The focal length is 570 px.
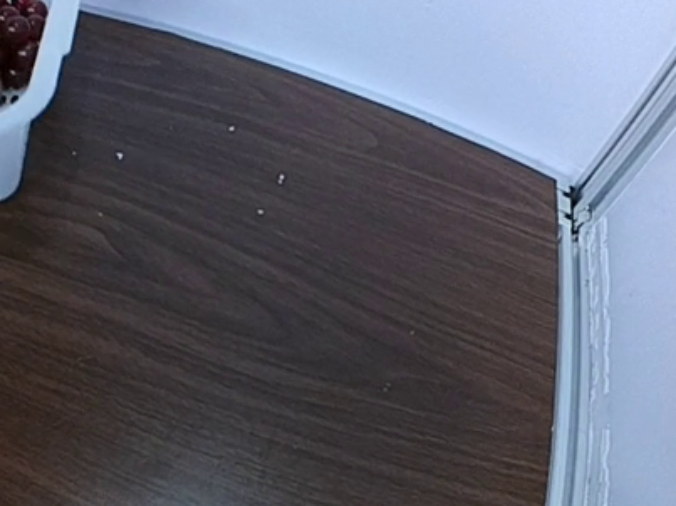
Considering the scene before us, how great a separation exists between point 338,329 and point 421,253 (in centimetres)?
8.9

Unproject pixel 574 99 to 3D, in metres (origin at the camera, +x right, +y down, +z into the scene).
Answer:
(0.205, -0.134, 0.454)

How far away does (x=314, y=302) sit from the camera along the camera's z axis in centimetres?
33.6

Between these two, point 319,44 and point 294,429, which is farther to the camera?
point 319,44

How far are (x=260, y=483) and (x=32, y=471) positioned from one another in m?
0.114

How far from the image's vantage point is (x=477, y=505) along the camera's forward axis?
28.5cm

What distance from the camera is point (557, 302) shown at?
39.2 centimetres

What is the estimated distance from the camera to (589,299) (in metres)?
0.425

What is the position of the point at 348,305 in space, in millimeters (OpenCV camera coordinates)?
(6, 32, 341)

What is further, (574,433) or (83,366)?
(574,433)

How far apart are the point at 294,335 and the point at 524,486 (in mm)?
161

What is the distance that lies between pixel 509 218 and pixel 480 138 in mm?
111

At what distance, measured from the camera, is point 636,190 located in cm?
44.6

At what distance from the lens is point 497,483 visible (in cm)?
29.5

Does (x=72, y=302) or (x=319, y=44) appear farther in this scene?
(x=319, y=44)

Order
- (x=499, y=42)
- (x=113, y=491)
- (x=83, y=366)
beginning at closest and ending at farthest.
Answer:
(x=113, y=491), (x=83, y=366), (x=499, y=42)

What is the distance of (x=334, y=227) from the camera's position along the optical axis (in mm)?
377

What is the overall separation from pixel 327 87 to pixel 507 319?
0.790 feet

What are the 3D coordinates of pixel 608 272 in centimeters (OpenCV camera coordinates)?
(22.9, 1.3, 44.7)

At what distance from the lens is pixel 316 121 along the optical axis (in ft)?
1.438

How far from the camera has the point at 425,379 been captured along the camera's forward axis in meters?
0.324

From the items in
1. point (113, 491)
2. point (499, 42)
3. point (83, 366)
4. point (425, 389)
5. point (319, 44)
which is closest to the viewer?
point (113, 491)

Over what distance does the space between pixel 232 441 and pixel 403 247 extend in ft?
0.580
